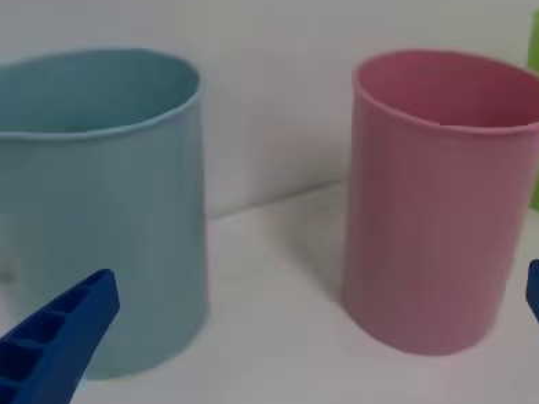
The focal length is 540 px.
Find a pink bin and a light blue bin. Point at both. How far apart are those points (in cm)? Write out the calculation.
Pink bin: at (445, 200), depth ≈ 38.6 cm
Light blue bin: at (95, 207), depth ≈ 35.4 cm
Gap in the image plane ≈ 23.6 cm
Depth gap = 38.6 - 35.4 = 3.2 cm
Distance = sqrt(gap in the image plane^2 + depth gap^2) = sqrt(23.6^2 + 3.2^2) = 23.8 cm
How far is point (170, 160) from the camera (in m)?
0.373
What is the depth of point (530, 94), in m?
0.464
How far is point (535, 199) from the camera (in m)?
0.662
